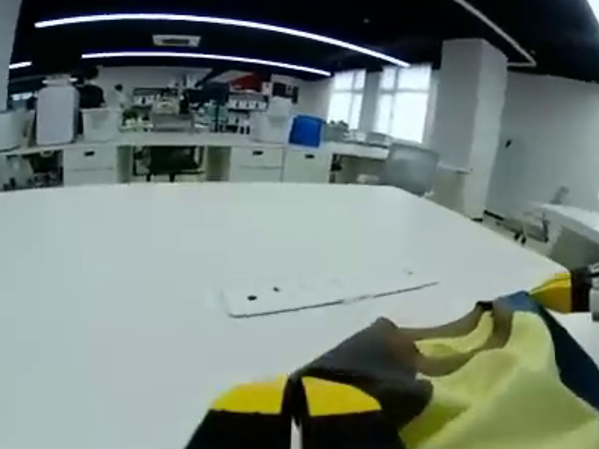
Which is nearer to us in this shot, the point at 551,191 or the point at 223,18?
The point at 551,191
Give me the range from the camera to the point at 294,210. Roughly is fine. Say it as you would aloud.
Sixty-nine centimetres
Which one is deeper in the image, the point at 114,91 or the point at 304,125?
The point at 114,91
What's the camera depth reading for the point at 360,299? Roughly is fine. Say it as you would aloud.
Thirty-six centimetres
